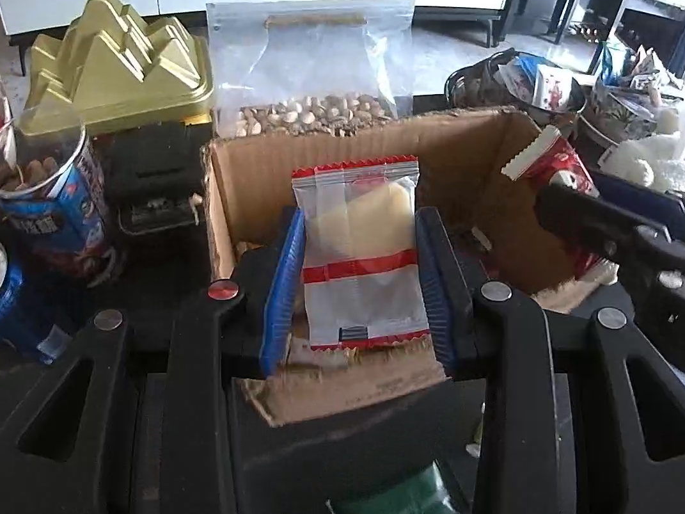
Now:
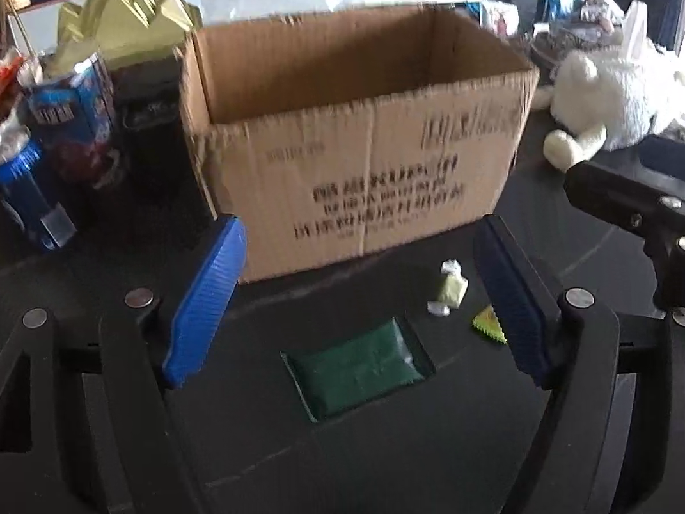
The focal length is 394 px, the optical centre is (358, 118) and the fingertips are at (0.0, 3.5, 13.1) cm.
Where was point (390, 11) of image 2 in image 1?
[461, 119]
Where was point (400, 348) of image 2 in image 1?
[439, 491]
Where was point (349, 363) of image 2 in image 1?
[390, 508]
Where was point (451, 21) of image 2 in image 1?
[524, 128]
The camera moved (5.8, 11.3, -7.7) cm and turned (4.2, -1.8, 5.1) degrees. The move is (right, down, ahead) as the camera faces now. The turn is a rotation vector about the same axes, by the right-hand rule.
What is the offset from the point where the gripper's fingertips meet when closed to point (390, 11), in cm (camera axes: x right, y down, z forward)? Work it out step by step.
Same point in image 1: (461, 119)
Lens distortion: small
Corrected for the turn = (461, 119) rotated by (-4.2, 1.8, -5.1) degrees = (476, 138)
Parallax in y = 138 - 11 = 127 px
Pixels from centre = 138 - 118 = 20 px
Depth = (focal length * move down - pixels from centre * move ahead) / parallax = (394 * 11.3 - 20 * (-7.7)) / 127 = (4452.2 - (-154)) / 127 = 4606.2 / 127 = 36.3 cm
Right of the camera ≈ 3.0 cm
Down from the camera ≈ -10.1 cm
Offset = (right, down, depth) - fingertips = (3.0, -10.1, 36.3) - (0.0, 3.5, 13.1) = (3.0, -13.6, 23.2) cm
Is that point where the fingertips would close? no
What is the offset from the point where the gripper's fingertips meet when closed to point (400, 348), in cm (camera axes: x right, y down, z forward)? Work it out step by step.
Same point in image 1: (439, 491)
Lens distortion: too large to triangulate
Estimated depth ≈ 23.4 cm
Right of the camera ≈ 2.8 cm
Down from the camera ≈ 15.6 cm
Offset = (right, down, depth) - fingertips = (2.8, 15.6, 23.4) - (0.0, 3.5, 13.1) = (2.8, 12.1, 10.3) cm
Is that point where the fingertips would close? no
